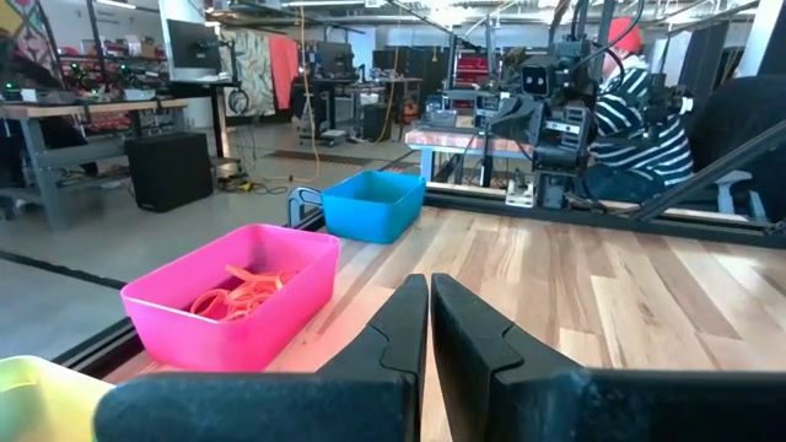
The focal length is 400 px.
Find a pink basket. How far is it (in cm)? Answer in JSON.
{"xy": [194, 343], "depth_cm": 31.0}
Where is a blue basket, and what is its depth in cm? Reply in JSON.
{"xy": [372, 204], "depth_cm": 57.6}
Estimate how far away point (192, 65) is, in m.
3.79
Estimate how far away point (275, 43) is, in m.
5.66
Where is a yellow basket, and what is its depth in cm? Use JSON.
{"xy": [50, 397], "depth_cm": 24.9}
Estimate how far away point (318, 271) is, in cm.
40.5
